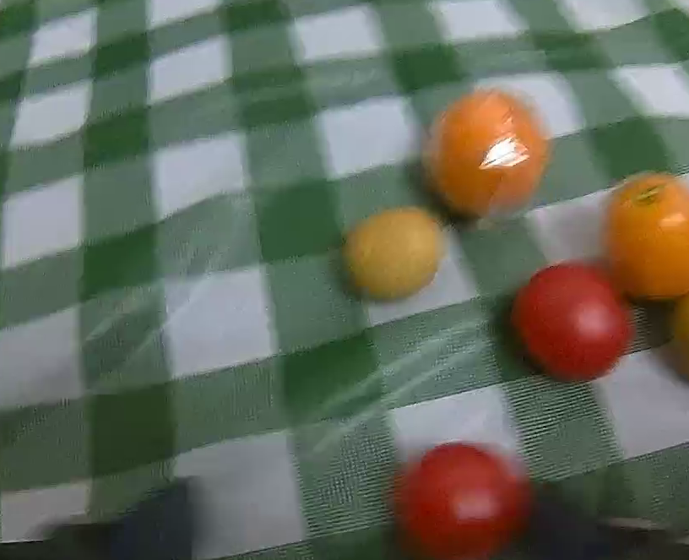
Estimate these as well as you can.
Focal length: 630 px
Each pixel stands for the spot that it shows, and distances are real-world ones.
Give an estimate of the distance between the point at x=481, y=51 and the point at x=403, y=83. The direct distance between the point at x=481, y=51 and the point at x=403, y=83 works out to 3.8 centimetres.
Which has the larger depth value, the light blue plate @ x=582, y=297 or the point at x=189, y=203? I don't see the light blue plate anywhere in the frame.
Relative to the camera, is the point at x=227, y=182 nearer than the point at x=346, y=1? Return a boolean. true
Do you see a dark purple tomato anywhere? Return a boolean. false
